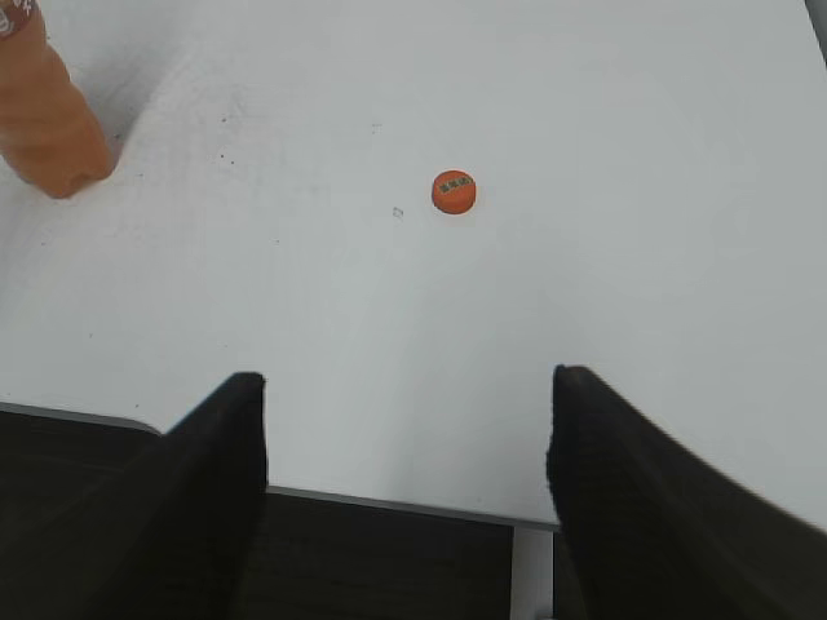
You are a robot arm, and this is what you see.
How far does the TCP still need to travel forward to reach the level of the bottle at (53, 141)?
A. 29.1 centimetres
B. 52.0 centimetres
Answer:
A. 29.1 centimetres
left or right for the bottle at (53, 141)
A. left
B. right
Answer:
A. left
